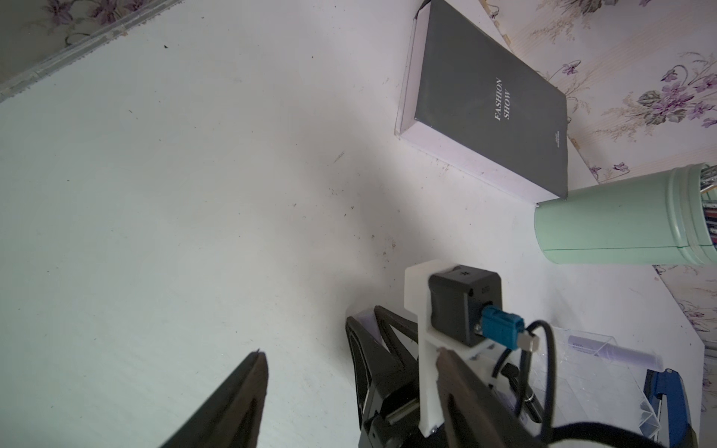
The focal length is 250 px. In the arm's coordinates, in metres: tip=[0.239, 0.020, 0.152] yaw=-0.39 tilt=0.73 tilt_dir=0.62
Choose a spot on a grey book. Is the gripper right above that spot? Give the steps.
Grey book: at (484, 114)
Where the gripper would land: (283, 301)
Error right in the image ≈ 0.227 m
Error up in the image ≈ 0.200 m
Image right, in the arm's axes = (cos(yaw), sin(yaw)) = (cos(-0.39), sin(-0.39)) = (0.925, -0.380)
Image up, in the arm's axes = (-sin(yaw), cos(yaw)) = (0.380, 0.925)
Move = error right × image right + error up × image up = 0.227 × (0.925, -0.380) + 0.200 × (0.380, 0.925) = (0.286, 0.099) m
New position = tip + move = (0.239, 0.020) + (0.286, 0.099) = (0.525, 0.119) m
Length of the move = √(0.286² + 0.099²) = 0.303 m
Lined up (within 0.02 m)? 0.303 ≥ 0.02, so no
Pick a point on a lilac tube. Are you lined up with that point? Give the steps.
Lilac tube: at (611, 352)
Where the gripper would land: (283, 301)
Error right in the image ≈ 0.373 m
Error up in the image ≈ -0.069 m
Image right, in the arm's axes = (cos(yaw), sin(yaw)) = (cos(-0.39), sin(-0.39)) = (0.925, -0.380)
Image up, in the arm's axes = (-sin(yaw), cos(yaw)) = (0.380, 0.925)
Move = error right × image right + error up × image up = 0.373 × (0.925, -0.380) + (-0.069) × (0.380, 0.925) = (0.319, -0.206) m
New position = tip + move = (0.239, 0.020) + (0.319, -0.206) = (0.558, -0.186) m
Length of the move = √(0.319² + (-0.206)²) = 0.380 m
Lined up (within 0.02 m)? 0.380 ≥ 0.02, so no
